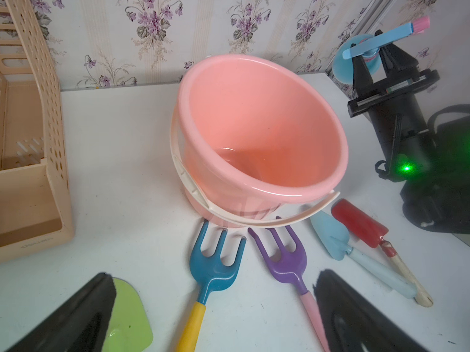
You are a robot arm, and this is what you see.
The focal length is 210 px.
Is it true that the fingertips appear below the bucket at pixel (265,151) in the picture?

Yes

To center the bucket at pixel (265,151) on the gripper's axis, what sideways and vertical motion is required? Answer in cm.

Right: 9.2 centimeters, down: 7.5 centimeters

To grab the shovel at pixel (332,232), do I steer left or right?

Right

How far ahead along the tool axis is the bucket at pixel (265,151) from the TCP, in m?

0.299 meters

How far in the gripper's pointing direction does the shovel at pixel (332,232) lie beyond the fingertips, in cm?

23.6 centimeters

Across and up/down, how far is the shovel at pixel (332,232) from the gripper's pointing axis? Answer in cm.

Right: 21.8 centimeters, down: 20.3 centimeters

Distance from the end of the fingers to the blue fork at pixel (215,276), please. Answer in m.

0.221 meters

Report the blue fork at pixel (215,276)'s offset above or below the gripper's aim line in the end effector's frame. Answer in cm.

Down: 17.8 centimeters

